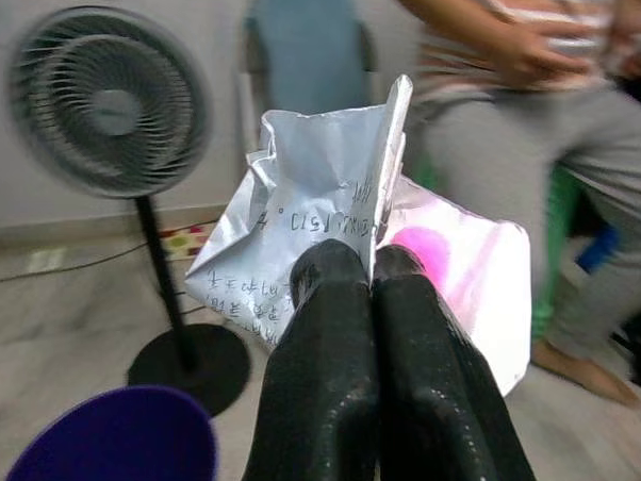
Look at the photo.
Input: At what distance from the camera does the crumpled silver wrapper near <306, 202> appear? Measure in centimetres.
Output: 12.9
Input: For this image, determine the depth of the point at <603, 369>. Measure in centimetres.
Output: 103.0
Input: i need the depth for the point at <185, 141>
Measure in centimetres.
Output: 68.0
